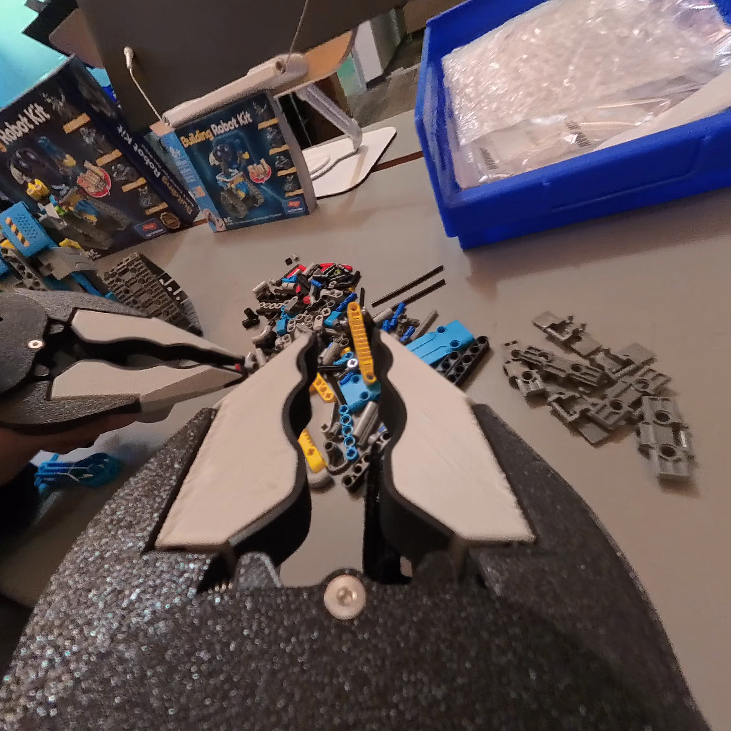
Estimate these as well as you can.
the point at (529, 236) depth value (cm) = 27
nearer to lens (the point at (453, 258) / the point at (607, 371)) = point at (607, 371)
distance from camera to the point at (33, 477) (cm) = 27
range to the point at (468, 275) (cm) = 27
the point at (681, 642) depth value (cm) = 12
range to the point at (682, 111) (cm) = 21
